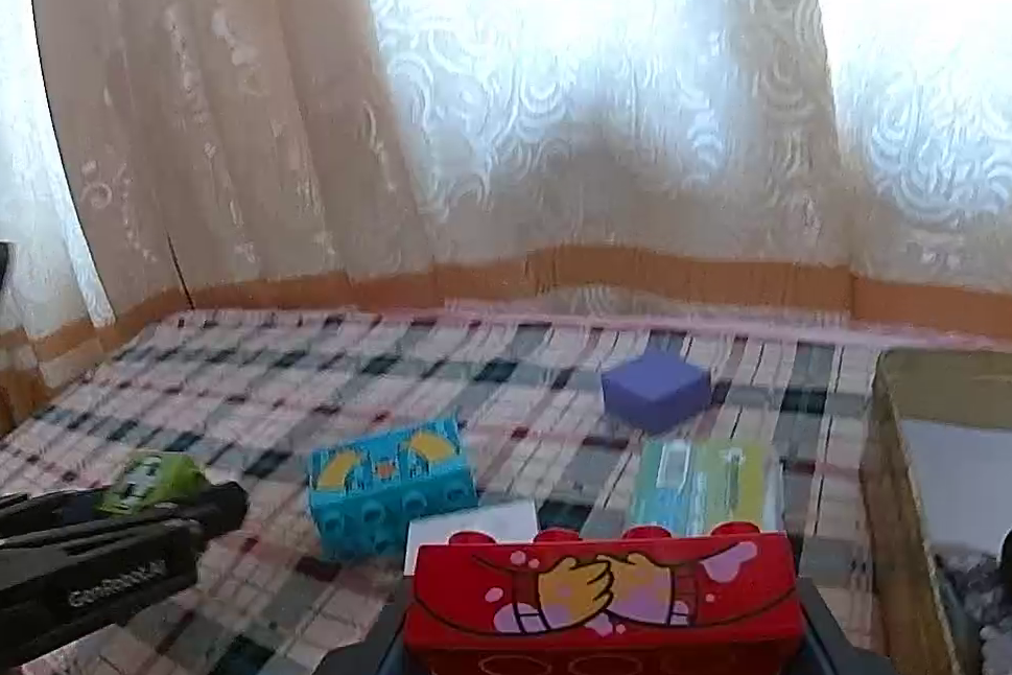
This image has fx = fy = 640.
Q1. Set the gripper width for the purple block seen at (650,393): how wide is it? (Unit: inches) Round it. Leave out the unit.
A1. 2

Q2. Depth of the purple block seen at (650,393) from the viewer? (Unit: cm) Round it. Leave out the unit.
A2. 29

